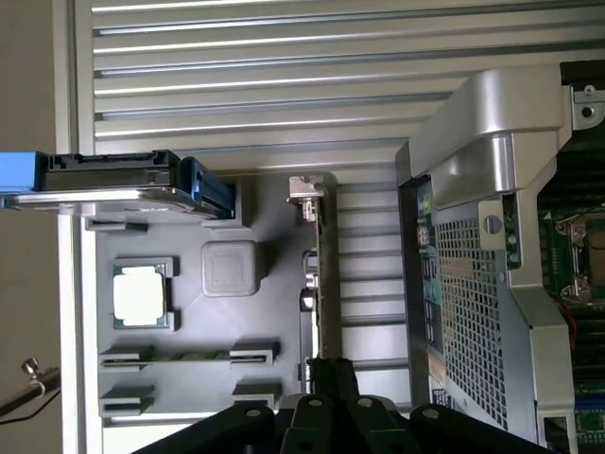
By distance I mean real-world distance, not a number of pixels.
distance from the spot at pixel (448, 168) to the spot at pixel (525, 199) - 7.5 cm.
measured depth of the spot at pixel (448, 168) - 25.0 cm.
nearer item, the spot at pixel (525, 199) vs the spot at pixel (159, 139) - The spot at pixel (525, 199).
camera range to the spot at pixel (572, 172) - 31.3 cm.
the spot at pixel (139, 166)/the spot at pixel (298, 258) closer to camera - The spot at pixel (139, 166).
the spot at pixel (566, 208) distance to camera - 31.3 cm.
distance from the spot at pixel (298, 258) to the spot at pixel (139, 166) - 17.6 cm.
